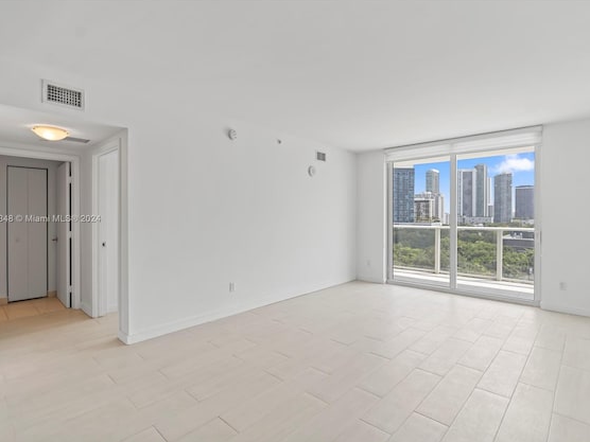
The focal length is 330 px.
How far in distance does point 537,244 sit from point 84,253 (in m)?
6.25

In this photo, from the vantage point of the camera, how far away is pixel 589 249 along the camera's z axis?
411 centimetres

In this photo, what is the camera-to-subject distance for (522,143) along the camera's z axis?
15.3 ft

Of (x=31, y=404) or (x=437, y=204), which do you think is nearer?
(x=31, y=404)

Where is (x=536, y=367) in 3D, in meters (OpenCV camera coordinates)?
(2.05, 1.24, 2.78)

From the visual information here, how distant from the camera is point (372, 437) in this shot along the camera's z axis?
1942mm

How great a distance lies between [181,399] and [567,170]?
5.11m

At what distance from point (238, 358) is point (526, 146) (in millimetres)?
4789

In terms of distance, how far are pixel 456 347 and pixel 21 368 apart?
12.8 ft

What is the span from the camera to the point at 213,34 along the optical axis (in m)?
2.31

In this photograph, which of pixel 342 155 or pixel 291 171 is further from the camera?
pixel 342 155

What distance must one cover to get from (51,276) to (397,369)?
534cm

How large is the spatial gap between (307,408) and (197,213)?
250 cm

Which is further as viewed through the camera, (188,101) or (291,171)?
(291,171)

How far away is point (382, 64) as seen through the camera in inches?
106

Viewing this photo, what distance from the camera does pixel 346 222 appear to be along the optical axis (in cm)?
637

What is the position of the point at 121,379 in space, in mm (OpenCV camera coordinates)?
(-1357, 1247, 2664)

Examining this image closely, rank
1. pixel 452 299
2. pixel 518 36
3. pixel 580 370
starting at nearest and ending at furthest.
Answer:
pixel 518 36 < pixel 580 370 < pixel 452 299

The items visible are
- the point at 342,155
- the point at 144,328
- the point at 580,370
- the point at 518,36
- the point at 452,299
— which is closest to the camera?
the point at 518,36

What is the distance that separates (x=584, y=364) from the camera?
111 inches

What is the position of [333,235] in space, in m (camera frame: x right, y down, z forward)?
(0.71, 0.27, 6.07)

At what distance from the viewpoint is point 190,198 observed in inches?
153

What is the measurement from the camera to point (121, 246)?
3.49m
